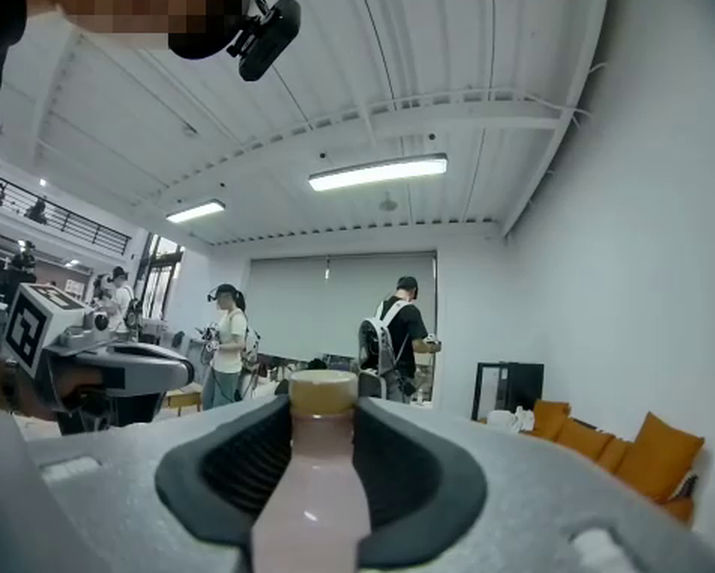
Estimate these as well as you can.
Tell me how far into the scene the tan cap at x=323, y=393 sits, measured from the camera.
9.8 centimetres
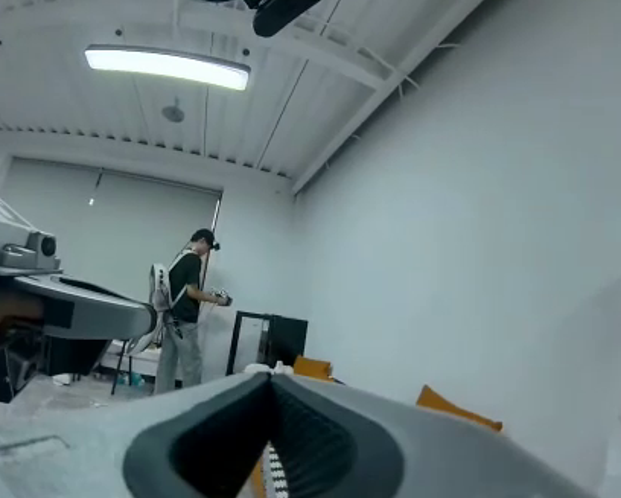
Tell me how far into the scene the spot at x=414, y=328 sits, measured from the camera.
123.3 centimetres
